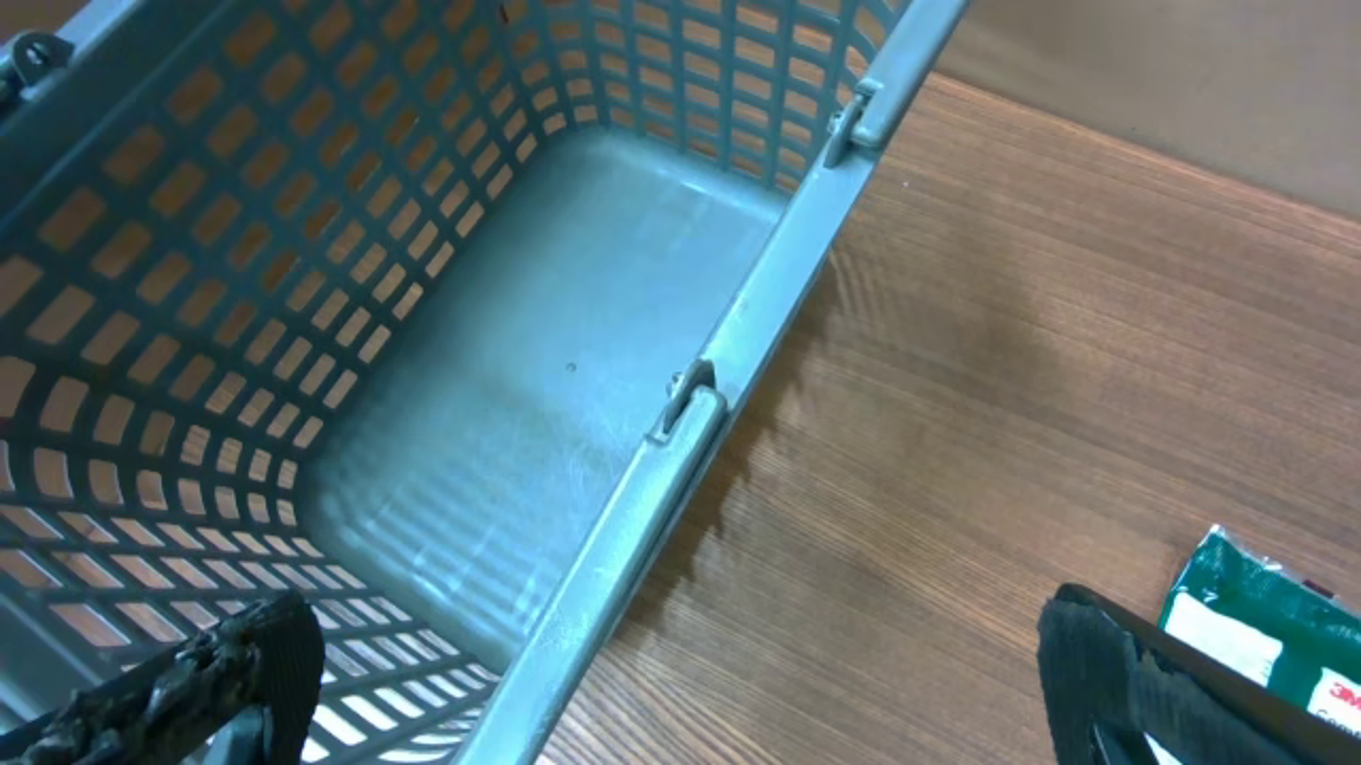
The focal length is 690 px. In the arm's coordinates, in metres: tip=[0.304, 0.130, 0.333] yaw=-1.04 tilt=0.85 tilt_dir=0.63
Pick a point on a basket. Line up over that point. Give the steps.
Basket: at (417, 234)
Where the gripper would land: (738, 657)
Error right in the picture: about -0.202 m
Error up in the picture: about 0.254 m
Picture right, in the arm's axes = (cos(yaw), sin(yaw)) = (cos(-1.04), sin(-1.04)) = (0.506, -0.862)
Picture up, in the arm's axes = (-sin(yaw), cos(yaw)) = (0.862, 0.506)
Move = error right * picture right + error up * picture up = -0.202 * (0.506, -0.862) + 0.254 * (0.862, 0.506) = (0.117, 0.303) m
Goal = tip + move = (0.304, 0.130) + (0.117, 0.303) = (0.421, 0.433) m
Distance to move = sqrt(0.117^2 + 0.303^2) = 0.325 m
Lined up to begin with (within 0.02 m)? 0.325 >= 0.02, so no
